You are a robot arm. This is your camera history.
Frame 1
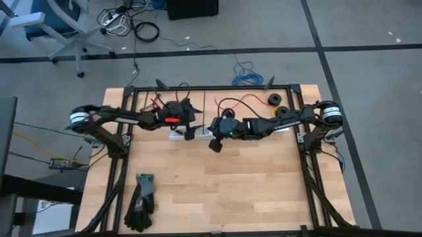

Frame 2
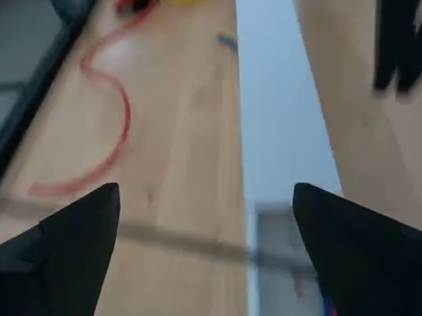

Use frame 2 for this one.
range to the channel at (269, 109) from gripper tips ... 12 centimetres
